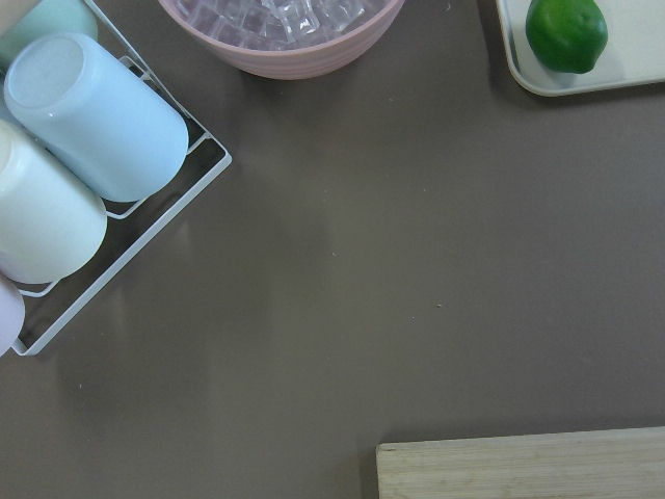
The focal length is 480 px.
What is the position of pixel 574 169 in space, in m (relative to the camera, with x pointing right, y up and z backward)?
(0.192, 0.066, -0.386)

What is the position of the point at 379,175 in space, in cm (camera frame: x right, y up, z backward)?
(3.8, 6.3, -39.4)

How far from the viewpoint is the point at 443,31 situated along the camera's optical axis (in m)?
0.411

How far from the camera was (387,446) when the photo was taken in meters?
0.354

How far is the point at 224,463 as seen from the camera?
1.200 ft

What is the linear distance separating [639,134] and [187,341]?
397 millimetres

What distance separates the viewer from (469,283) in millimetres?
376

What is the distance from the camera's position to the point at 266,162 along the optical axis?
0.402m

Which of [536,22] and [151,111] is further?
[536,22]

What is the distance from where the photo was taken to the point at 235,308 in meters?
0.384

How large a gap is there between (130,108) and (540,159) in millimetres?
304

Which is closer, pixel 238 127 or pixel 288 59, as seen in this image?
pixel 288 59

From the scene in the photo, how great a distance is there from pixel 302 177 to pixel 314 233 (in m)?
0.048

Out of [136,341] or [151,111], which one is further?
[136,341]

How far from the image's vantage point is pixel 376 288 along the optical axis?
0.380m

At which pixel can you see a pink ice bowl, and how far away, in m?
(282, 31), 0.343 m

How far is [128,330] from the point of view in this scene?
38.6 cm

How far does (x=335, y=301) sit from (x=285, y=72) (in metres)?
0.174
